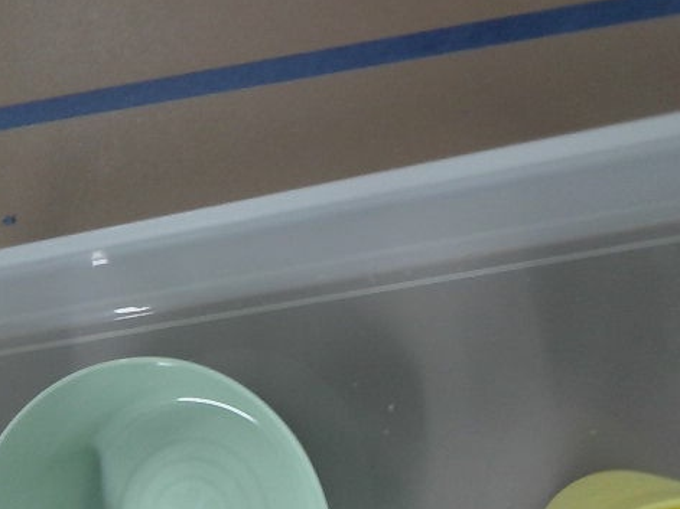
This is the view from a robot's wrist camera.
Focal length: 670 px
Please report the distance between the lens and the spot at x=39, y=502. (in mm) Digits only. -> 232
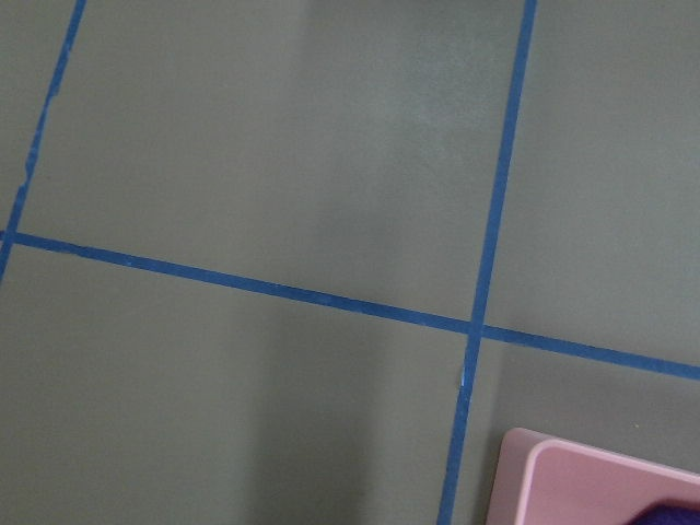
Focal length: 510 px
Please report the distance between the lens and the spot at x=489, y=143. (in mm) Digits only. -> 418
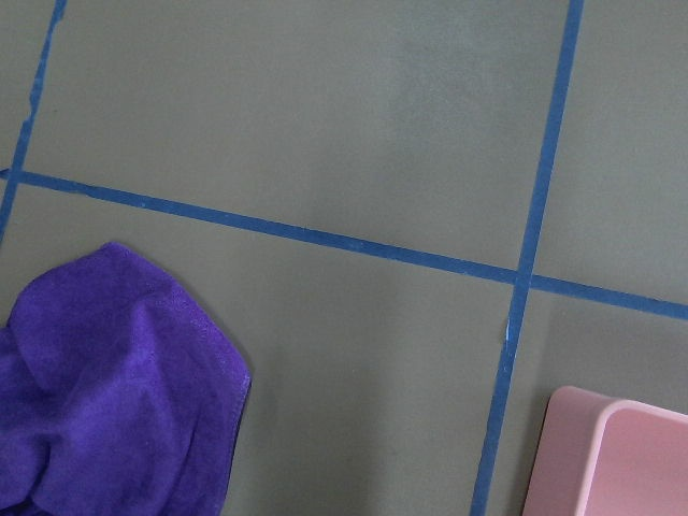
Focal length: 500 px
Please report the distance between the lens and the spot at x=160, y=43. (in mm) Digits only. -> 395
